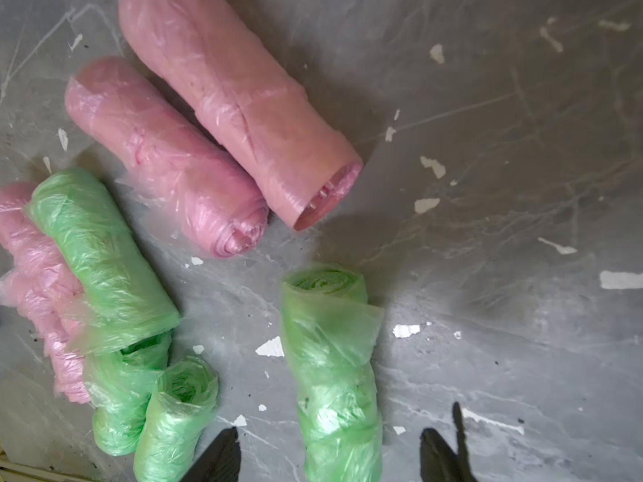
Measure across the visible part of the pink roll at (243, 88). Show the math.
Real size ≈ 3.5 cm
Edge pixels: (202, 125), (275, 61)
Apparent size = √((275 - 202)² + (125 - 61)²) = 97 px
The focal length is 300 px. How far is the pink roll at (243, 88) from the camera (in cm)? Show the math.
Depth = focal length × real size / apparent size = 300 × 3.5 / 97 = 10.8 cm
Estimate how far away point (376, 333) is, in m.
0.122
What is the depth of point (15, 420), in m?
0.392
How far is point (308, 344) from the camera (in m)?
0.118
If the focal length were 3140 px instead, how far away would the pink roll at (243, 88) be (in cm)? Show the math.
Depth = focal length × real size / apparent size = 3140 × 3.5 / 97 = 113.3 cm
